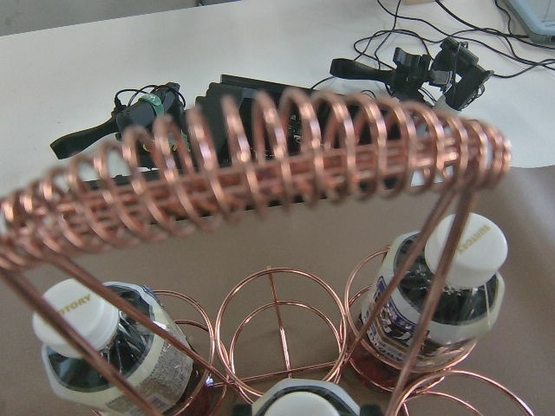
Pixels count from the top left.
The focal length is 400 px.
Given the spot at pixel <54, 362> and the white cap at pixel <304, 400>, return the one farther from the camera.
The spot at pixel <54, 362>.

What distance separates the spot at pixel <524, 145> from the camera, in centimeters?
Depth: 63.1 cm.

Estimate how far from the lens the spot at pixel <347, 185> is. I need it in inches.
That's 3.3 in.

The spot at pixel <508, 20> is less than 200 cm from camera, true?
yep

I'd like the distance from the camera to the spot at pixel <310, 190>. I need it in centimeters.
Roughly 8.3 cm from the viewpoint.

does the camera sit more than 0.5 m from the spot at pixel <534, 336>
nope

